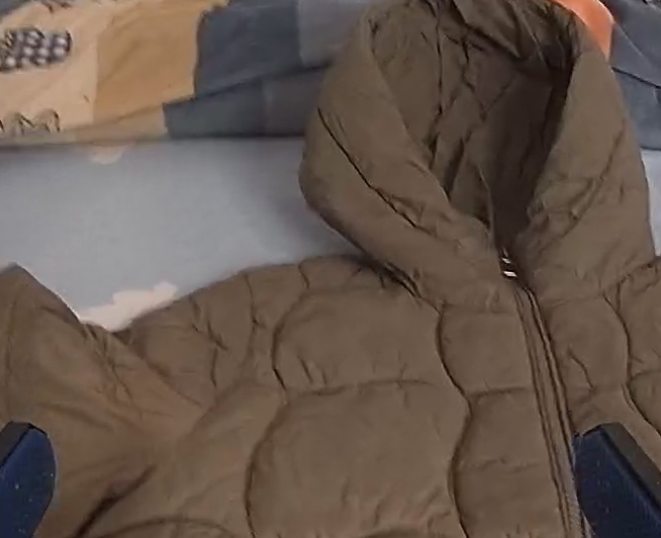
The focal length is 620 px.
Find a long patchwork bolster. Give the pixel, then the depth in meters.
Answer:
(138, 69), 0.629 meters

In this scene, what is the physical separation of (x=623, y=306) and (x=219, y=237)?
323mm

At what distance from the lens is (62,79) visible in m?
0.622

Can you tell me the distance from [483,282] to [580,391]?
10.2 centimetres

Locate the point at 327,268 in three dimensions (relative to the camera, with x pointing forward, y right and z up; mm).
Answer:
(437, -2, 0)

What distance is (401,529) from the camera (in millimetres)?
261

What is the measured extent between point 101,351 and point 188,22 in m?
0.433

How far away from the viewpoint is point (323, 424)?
1.023 ft

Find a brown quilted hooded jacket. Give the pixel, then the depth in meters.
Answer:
[403,481], 0.283 meters

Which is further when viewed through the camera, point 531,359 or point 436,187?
point 436,187

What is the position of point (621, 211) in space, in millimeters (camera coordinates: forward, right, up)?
(416, 211, 40)

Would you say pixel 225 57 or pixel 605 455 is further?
pixel 225 57

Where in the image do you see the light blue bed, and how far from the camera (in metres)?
(15, 231), 0.538 metres

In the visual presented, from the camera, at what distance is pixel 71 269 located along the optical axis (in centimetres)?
48.5

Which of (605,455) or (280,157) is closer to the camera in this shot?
(605,455)

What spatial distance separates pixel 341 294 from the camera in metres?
0.403

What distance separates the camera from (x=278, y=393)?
33.3 cm

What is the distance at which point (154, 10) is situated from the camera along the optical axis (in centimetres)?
66.3

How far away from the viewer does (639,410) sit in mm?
311

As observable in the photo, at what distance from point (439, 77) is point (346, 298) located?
244mm
